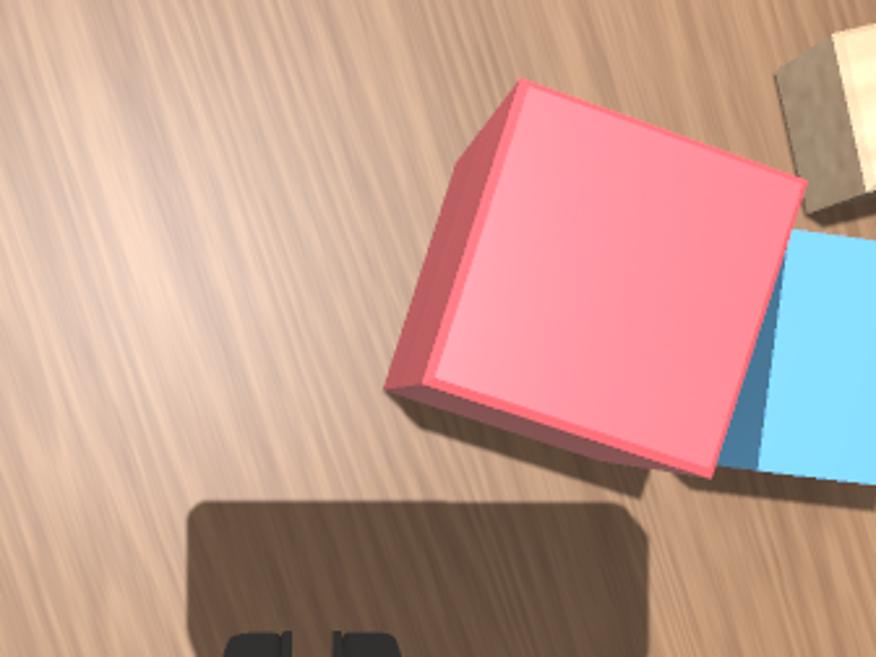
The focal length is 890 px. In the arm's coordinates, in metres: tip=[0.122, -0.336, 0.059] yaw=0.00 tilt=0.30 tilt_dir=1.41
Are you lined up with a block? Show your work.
Block: at (595, 282)
Going straight down, the gripper lands at: (301, 587)
Offset right in the image ≈ 0.035 m
Offset up in the image ≈ 0.046 m
Image right, in the arm's axes = (cos(yaw), sin(yaw)) = (cos(0.00), sin(0.00)) = (1.000, 0.000)
Image up, in the arm's axes = (-sin(yaw), cos(yaw)) = (0.000, 1.000)
Move = offset right · image right + offset up · image up = 0.035 · (1.000, 0.000) + 0.046 · (0.000, 1.000) = (0.035, 0.046) m
New position = tip + move = (0.122, -0.336) + (0.035, 0.046) = (0.157, -0.290) m
Distance to move = √(0.035² + 0.046²) = 0.058 m
Lined up (within 0.02 m)? 0.058 ≥ 0.02, so no
